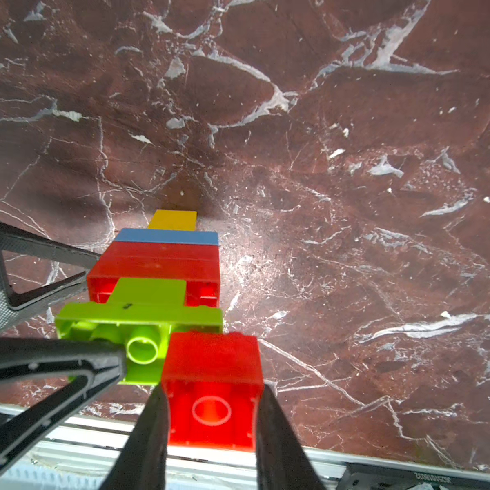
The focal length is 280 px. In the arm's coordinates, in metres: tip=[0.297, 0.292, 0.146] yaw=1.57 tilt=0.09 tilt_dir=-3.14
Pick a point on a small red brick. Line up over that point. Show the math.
Small red brick: pixel (213, 360)
Spot straight below the gripper: (212, 397)
Offset right in the picture ≈ 0.000 m
Offset up in the picture ≈ 0.014 m
Picture right, in the arm's axes = (cos(yaw), sin(yaw)) = (cos(1.57), sin(1.57)) = (0.001, 1.000)
Picture up, in the arm's axes = (-sin(yaw), cos(yaw)) = (-1.000, 0.001)
Move = offset right × picture right + offset up × picture up = 0.000 × (0.001, 1.000) + 0.014 × (-1.000, 0.001) = (-0.014, 0.000) m
Goal = tip + move = (0.297, 0.292) + (-0.014, 0.000) = (0.283, 0.292) m
Length of the move = √((-0.014)² + 0.000²) = 0.014 m
Lined up before moving (within 0.02 m)? 0.014 < 0.02, so yes
